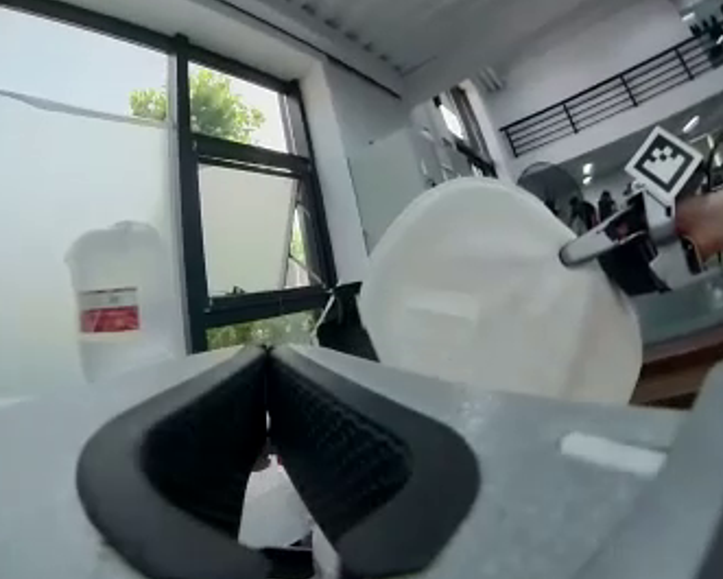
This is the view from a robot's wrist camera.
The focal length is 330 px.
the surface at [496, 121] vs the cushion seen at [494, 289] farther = surface at [496, 121]
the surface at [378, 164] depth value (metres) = 1.83
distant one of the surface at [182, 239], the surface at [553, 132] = surface at [553, 132]
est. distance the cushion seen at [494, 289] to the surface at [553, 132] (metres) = 9.31
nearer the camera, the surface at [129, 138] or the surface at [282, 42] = surface at [129, 138]
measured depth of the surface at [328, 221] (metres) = 2.10
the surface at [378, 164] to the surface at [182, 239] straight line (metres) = 1.16
